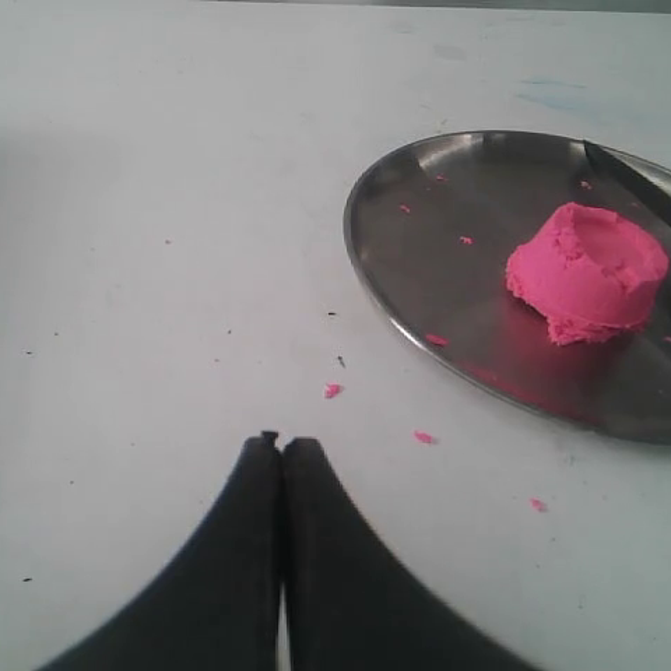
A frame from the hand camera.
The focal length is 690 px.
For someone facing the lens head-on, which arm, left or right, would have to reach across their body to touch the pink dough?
Right
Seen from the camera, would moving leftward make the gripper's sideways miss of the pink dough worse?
Yes
